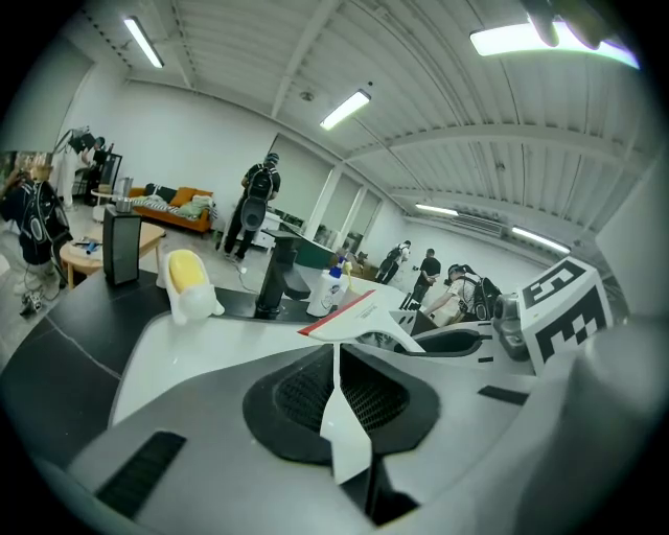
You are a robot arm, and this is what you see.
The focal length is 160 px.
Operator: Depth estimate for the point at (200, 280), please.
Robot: Maybe 0.8 ft.
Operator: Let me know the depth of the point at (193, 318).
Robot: The depth is 0.7 ft.
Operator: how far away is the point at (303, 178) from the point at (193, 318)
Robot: About 12.9 ft apart.
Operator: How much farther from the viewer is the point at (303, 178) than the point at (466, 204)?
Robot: 2.8 ft.
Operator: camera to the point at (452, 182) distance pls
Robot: It's 8.2 ft away.
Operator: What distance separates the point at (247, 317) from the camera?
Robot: Approximately 1.0 ft.
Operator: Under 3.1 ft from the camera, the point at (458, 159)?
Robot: no
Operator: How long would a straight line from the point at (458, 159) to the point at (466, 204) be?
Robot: Around 3.7 ft, point to point.
